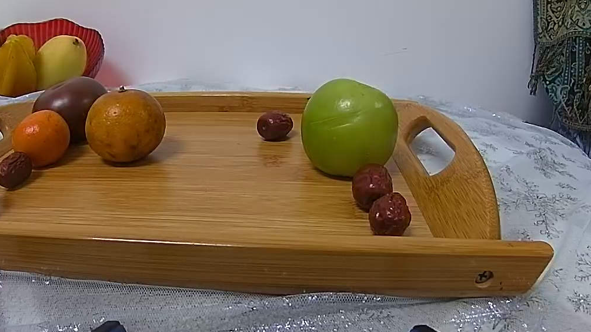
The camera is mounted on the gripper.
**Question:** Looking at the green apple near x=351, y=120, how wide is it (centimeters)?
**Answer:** 5.6 cm.

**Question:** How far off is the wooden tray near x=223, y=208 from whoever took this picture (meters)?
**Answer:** 0.227 m.

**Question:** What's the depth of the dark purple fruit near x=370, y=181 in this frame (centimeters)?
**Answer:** 21.6 cm.

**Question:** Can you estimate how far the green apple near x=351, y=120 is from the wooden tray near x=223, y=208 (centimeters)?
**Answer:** 8.5 cm.

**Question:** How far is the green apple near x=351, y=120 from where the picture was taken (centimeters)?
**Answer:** 23.5 cm.

